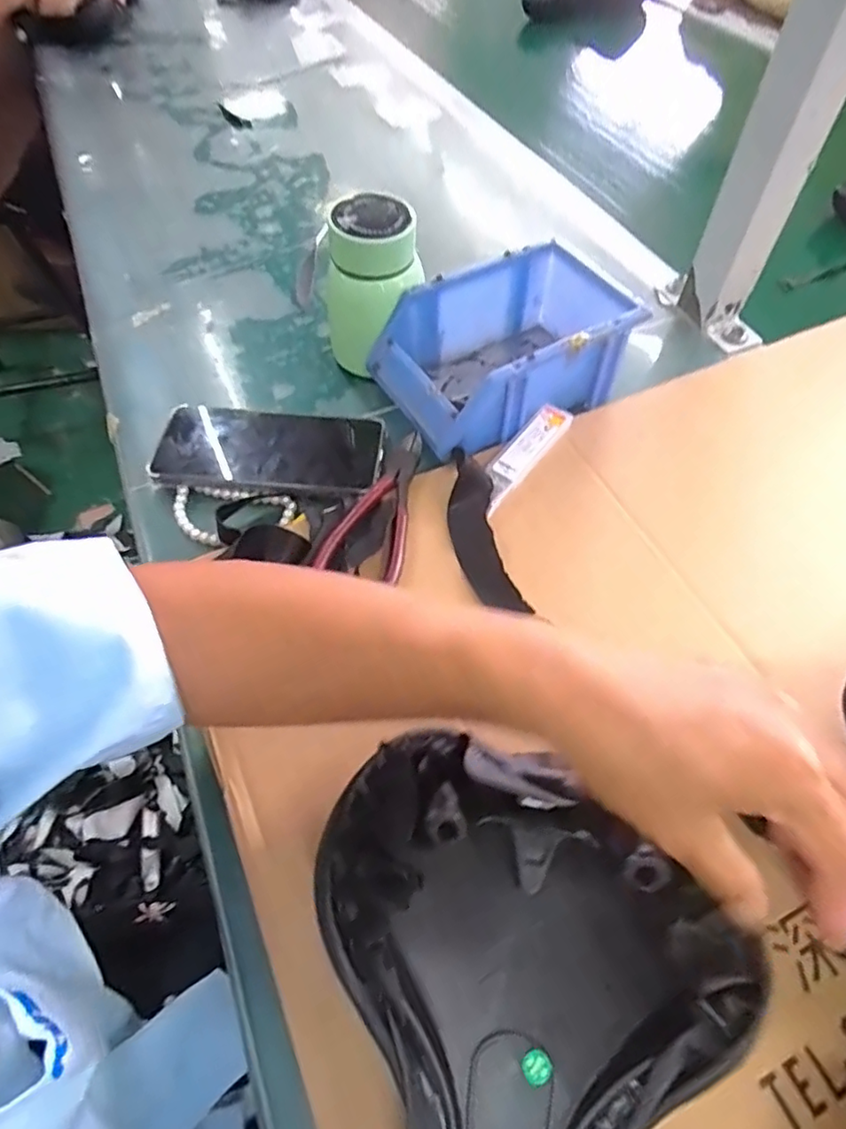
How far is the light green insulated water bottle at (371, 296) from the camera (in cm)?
46.6
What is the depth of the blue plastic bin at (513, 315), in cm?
45.9
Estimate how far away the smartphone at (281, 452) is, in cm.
43.5
